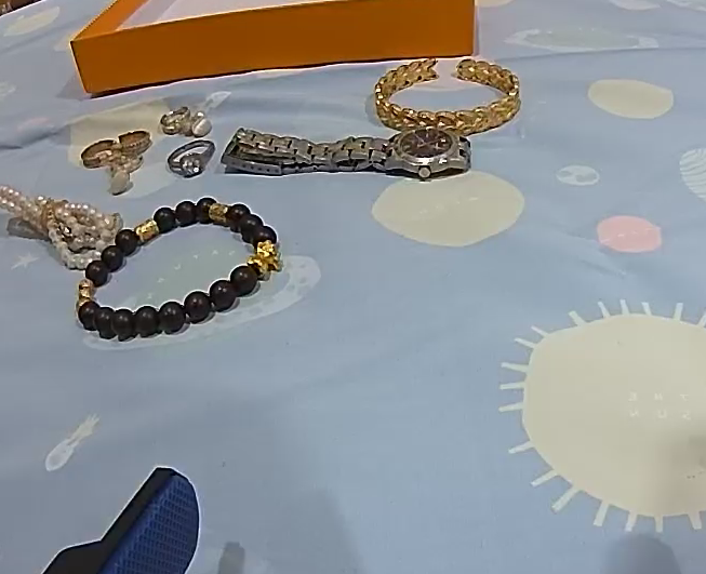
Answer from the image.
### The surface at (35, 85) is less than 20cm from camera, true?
No.

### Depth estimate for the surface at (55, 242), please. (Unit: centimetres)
Approximately 22.6cm.

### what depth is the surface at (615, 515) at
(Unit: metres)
Approximately 0.129m.

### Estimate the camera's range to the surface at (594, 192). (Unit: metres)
Approximately 0.209m.

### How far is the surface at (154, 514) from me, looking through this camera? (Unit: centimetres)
Approximately 9.9cm.

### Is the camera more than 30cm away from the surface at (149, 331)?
No.

